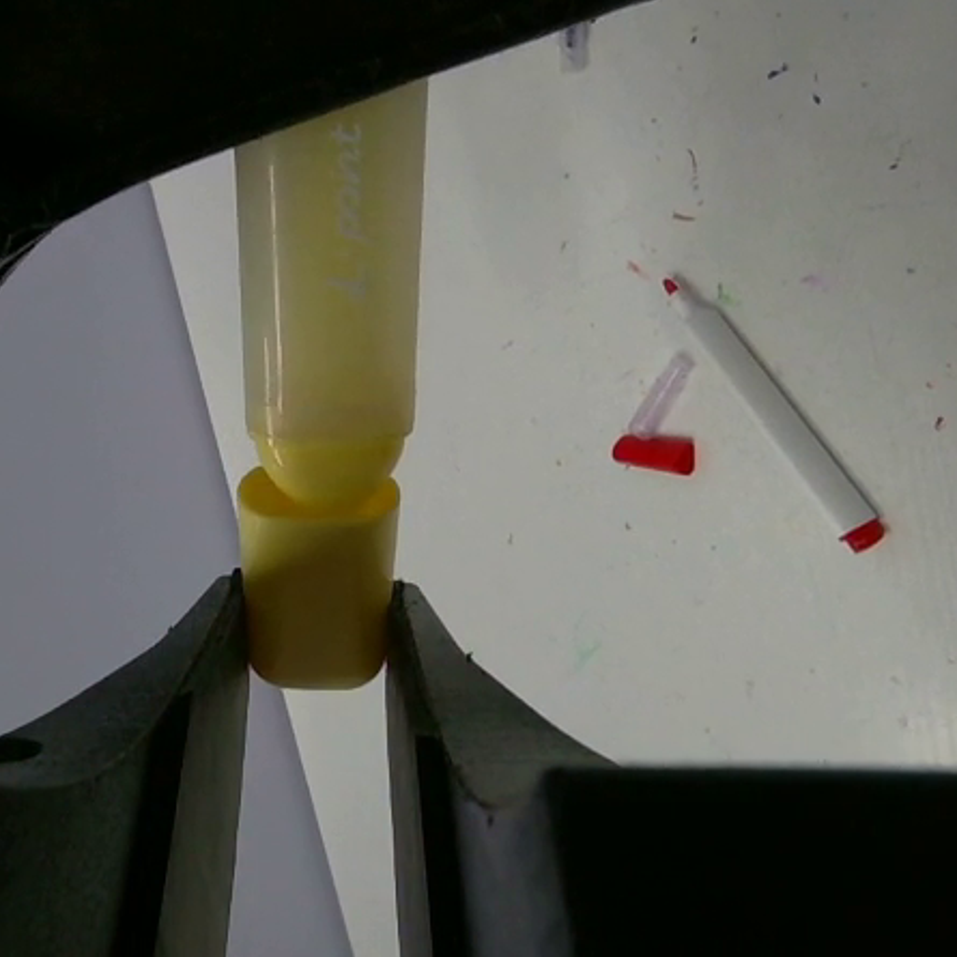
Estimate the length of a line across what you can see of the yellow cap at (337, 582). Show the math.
Actual size ≈ 2.2 cm
Endpoints: (243, 575), (389, 586)
Size in the image = √((389 - 243)² + (586 - 575)²) = 146 px
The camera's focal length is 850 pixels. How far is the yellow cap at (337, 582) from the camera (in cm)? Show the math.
Distance = focal length · actual size / size in the image = 850 · 2.2 / 146 = 12.8 cm
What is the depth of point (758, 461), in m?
0.290
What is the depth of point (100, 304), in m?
0.667
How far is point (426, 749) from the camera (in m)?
0.079
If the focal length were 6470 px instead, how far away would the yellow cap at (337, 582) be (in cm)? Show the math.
Distance = focal length · actual size / size in the image = 6470 · 2.2 / 146 = 97.5 cm
